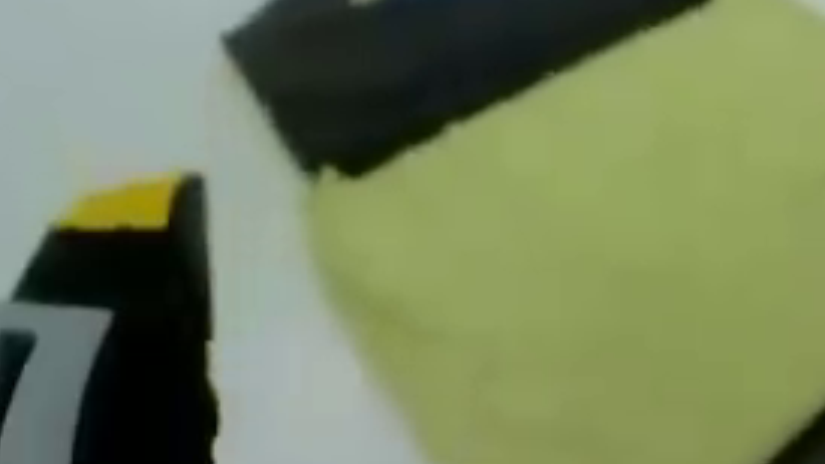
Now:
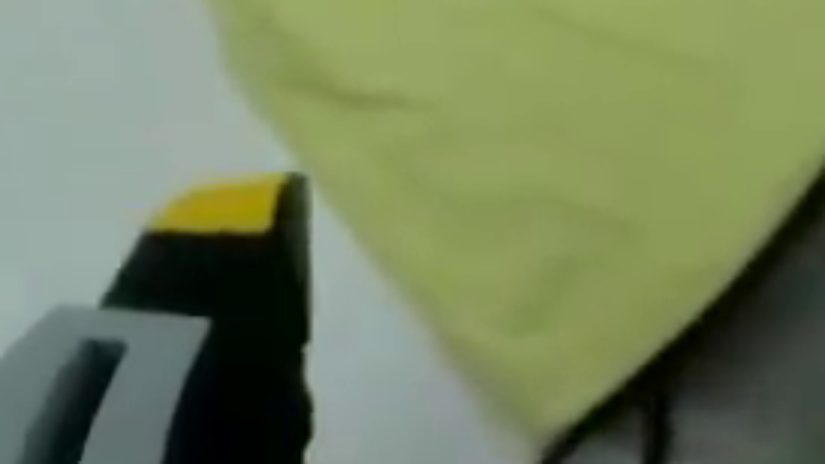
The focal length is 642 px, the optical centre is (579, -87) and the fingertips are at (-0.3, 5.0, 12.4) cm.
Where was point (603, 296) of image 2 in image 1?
out of view
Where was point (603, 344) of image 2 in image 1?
out of view
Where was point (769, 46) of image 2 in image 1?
[805, 278]
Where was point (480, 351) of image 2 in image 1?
out of view
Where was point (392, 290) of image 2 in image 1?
out of view
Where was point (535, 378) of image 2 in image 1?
out of view
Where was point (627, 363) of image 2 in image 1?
out of view
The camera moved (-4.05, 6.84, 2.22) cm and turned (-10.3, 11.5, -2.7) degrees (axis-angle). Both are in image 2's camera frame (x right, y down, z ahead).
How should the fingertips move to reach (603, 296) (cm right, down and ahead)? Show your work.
Same point in image 1: out of view, so can't triangulate
Estimated depth ≈ 17.8 cm
Right of the camera ≈ 0.8 cm
Down from the camera ≈ 12.2 cm
Offset = (right, down, depth) - fingertips = (0.8, 12.2, 17.8) - (-0.3, 5.0, 12.4) = (1.1, 7.2, 5.4) cm
Between the fingers? no
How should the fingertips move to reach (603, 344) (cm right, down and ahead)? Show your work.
Same point in image 1: out of view, so can't triangulate
Estimated depth ≈ 16.5 cm
Right of the camera ≈ 0.8 cm
Down from the camera ≈ 13.3 cm
Offset = (right, down, depth) - fingertips = (0.8, 13.3, 16.5) - (-0.3, 5.0, 12.4) = (1.1, 8.3, 4.1) cm
Between the fingers? no
